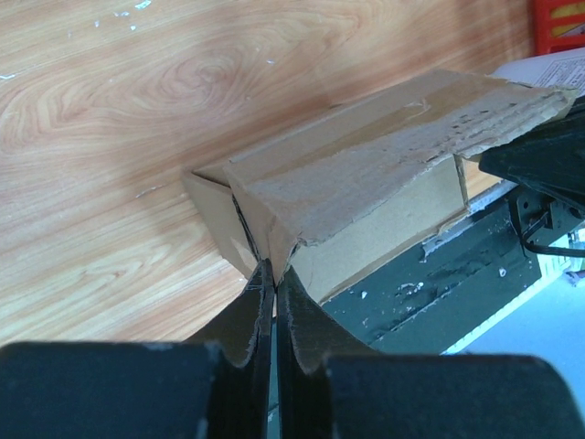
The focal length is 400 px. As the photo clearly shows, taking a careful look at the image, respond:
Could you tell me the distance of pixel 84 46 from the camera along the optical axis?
8.00 inches

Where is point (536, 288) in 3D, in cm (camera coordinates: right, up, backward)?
(24.4, -6.9, -40.2)

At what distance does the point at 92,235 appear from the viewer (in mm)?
221

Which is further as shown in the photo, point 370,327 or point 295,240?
point 370,327

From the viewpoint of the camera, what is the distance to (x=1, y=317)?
0.208m

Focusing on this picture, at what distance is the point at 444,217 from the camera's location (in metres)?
0.189

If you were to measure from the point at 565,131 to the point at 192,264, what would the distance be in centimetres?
20.2

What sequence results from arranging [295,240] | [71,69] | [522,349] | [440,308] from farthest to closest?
1. [522,349]
2. [440,308]
3. [71,69]
4. [295,240]

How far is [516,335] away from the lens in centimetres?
40.4

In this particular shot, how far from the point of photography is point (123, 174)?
0.731ft

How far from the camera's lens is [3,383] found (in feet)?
0.099

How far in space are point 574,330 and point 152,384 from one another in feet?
1.782

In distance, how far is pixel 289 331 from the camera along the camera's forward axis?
0.084 meters

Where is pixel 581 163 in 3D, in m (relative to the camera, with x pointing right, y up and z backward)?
(0.107, 0.021, -0.149)

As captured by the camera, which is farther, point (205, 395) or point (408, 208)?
point (408, 208)

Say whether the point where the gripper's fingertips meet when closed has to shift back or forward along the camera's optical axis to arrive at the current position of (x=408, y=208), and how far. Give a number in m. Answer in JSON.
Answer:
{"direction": "forward", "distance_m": 0.028}

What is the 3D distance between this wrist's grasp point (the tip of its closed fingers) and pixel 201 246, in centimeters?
11.3

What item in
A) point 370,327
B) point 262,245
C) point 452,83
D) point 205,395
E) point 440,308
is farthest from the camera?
point 440,308

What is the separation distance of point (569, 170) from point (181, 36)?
20.2cm

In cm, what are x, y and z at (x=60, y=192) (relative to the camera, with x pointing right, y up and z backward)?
(-12.7, 1.5, -21.0)

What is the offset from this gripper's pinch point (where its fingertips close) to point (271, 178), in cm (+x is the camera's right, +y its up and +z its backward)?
(-0.1, 3.3, 0.9)

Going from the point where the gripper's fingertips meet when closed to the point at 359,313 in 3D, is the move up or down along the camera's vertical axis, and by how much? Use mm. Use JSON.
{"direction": "down", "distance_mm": 55}

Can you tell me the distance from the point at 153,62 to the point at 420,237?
171 millimetres

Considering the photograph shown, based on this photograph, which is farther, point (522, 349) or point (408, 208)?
point (522, 349)

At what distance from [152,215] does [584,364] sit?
20.46 inches

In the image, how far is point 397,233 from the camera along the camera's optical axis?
7.08 inches

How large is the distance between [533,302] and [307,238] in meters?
0.390
